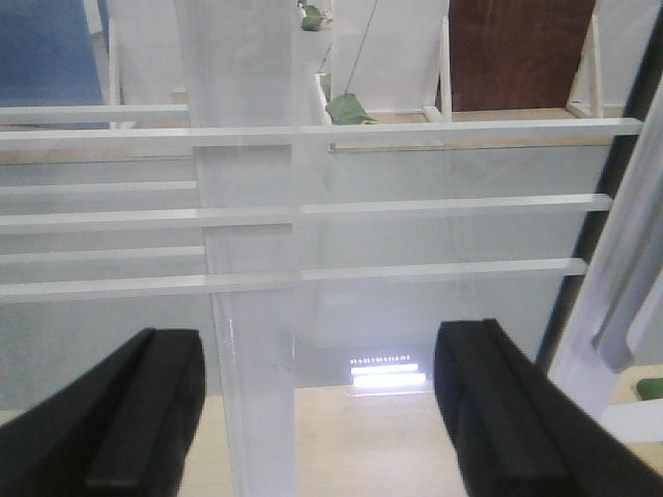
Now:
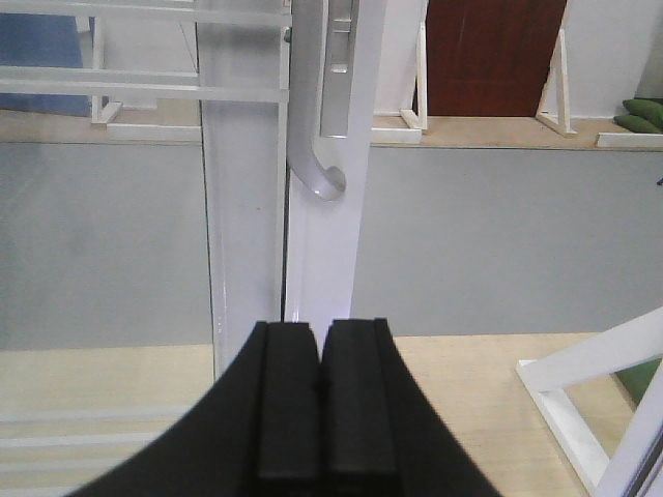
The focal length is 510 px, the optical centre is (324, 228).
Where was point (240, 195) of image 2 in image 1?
[254, 358]
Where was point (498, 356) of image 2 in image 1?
hidden
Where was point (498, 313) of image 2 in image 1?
hidden
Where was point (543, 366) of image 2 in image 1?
hidden
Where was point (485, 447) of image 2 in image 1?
out of view
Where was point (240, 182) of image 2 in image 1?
[254, 348]
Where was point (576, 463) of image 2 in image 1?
out of view
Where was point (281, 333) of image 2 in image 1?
on the gripper
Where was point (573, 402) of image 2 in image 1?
hidden
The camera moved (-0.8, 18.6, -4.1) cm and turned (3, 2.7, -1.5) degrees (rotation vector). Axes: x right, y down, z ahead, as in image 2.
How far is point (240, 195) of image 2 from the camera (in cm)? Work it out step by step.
Match in image 1: (254, 358)
Lens distortion: small
Corrected for the turn = (254, 358) rotated by (-3, -2.7, 1.5) degrees = (224, 386)
Disparity in y = 386 − 195 = 191 px
Pixels from centre = 386 − 228 = 158 px
Depth = (focal length × move down − pixels from centre × move ahead) / disparity = (510 × 18.6 − 158 × (-4.1)) / 191 = (9486 − (-647.8)) / 191 = 10133.8 / 191 = 53.1 cm
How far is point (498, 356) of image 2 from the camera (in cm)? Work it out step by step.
Match in image 1: hidden, so can't triangulate
Depth ≈ 136.0 cm
